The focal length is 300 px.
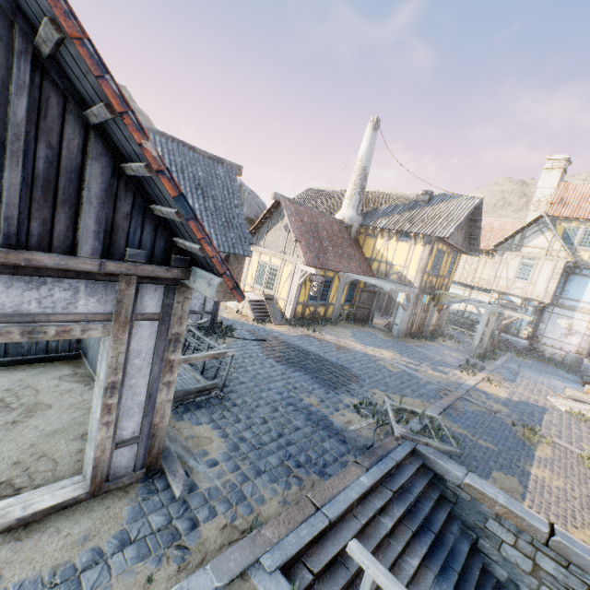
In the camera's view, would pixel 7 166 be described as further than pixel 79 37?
Yes

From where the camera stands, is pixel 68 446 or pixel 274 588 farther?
pixel 68 446

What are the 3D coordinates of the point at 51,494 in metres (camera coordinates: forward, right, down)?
(3.54, -2.93, 2.39)

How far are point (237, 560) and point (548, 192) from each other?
29.7m

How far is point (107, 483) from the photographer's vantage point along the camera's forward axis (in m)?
3.85

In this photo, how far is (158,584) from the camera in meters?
3.05

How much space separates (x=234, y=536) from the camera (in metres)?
3.72

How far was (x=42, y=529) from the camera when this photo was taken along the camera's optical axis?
10.8 ft

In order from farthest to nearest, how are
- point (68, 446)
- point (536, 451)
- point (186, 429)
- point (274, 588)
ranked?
point (536, 451)
point (186, 429)
point (68, 446)
point (274, 588)

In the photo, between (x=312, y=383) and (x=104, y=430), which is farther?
(x=312, y=383)

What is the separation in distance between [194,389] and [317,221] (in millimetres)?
11808

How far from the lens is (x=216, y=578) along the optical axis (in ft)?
10.4

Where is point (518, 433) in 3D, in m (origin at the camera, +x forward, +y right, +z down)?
(8.60, 6.52, 4.05)

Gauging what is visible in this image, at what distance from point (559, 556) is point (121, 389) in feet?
24.8

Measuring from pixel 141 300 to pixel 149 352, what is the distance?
2.40 ft

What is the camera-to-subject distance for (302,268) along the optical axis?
44.1 feet

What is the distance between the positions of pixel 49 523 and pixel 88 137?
4.18 m

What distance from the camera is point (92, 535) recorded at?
3.36 metres

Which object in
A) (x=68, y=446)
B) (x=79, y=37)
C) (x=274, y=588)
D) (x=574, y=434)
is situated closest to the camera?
(x=79, y=37)

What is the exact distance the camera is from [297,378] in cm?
857

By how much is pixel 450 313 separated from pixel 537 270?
7.41m

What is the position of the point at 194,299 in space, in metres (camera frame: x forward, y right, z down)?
(9.99, -3.42, 0.14)

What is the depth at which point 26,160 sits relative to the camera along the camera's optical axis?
92.1 inches
